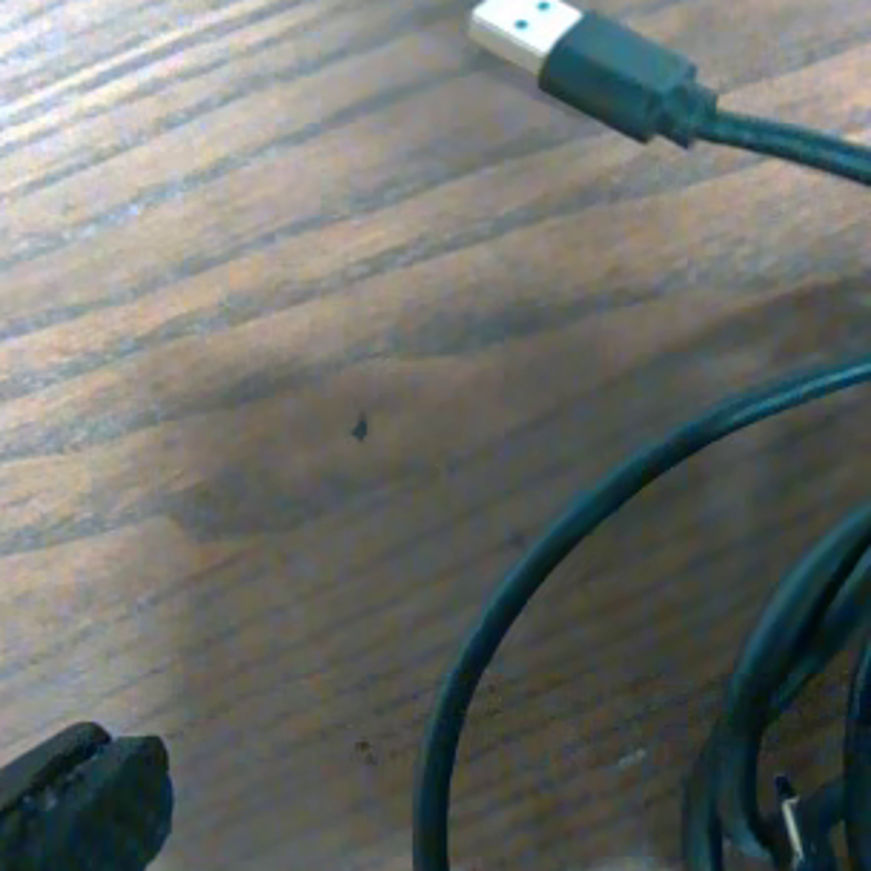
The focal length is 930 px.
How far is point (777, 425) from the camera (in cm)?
13.9
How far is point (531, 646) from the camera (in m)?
0.14
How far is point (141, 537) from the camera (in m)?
0.15
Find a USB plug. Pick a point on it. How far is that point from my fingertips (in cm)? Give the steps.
Where the fingertips would meet: pixel (503, 785), depth ≈ 9.5 cm
USB plug: pixel (603, 70), depth ≈ 14.5 cm
Forward = object depth - fingertip depth = 14.5 - 9.5 = 5.0 cm
Right of the fingertips ≈ 1.5 cm
Down from the fingertips ≈ -9.4 cm
Distance = sqrt(forward^2 + right^2 + down^2) = sqrt(5.0^2 + 1.5^2 + (-9.4)^2) = 10.8 cm
